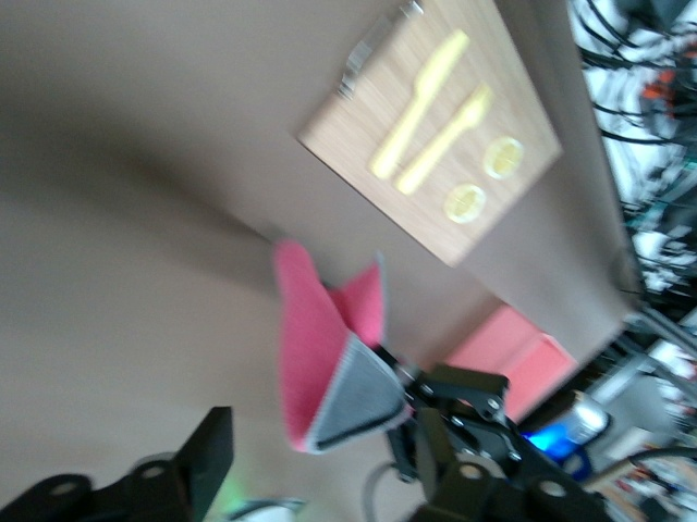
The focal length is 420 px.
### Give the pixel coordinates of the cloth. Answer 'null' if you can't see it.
<317, 337>

